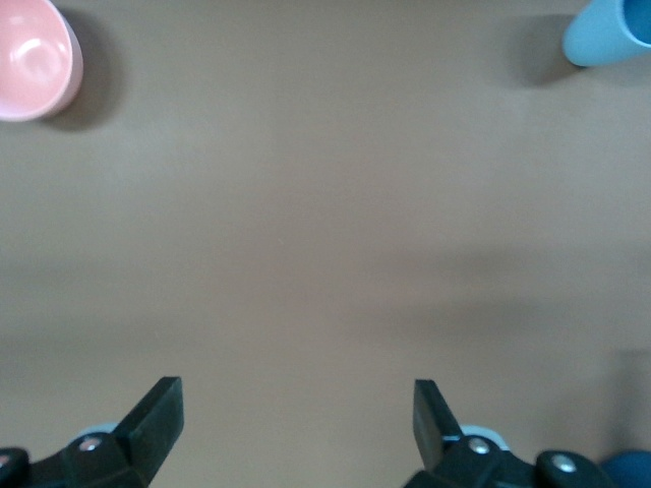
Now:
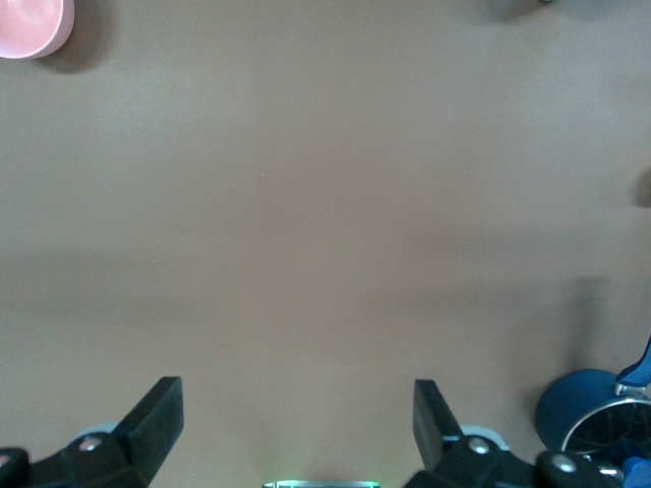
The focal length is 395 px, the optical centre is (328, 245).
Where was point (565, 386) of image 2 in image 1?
[610, 472]
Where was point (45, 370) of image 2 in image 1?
hidden
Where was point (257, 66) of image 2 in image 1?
[278, 126]
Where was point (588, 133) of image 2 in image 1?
[627, 200]
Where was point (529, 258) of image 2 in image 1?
[567, 330]
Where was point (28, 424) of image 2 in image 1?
out of view
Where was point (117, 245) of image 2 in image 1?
[116, 315]
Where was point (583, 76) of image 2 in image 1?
[621, 142]
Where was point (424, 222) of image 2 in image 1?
[455, 291]
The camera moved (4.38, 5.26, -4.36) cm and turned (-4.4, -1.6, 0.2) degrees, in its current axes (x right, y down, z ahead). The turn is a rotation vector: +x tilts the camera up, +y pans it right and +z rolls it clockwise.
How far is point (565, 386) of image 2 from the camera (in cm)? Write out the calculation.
In image 1: (610, 472)
Lens distortion: small
Corrected for the turn = (610, 472) rotated by (4.4, 1.6, -0.2) degrees = (616, 436)
Shift in x = 616 - 565 = 51 px
Pixels from centre = 616 - 328 = 288 px
Depth = (focal length * move right - pixels from centre * move ahead) / shift = (395 * 4.38 - 288 * (-4.36)) / 51 = (1730.1 - (-1255.68)) / 51 = 2985.78 / 51 = 58.5 cm
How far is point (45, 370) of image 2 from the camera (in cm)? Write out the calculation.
In image 1: hidden, so can't triangulate
Depth: about 61.5 cm
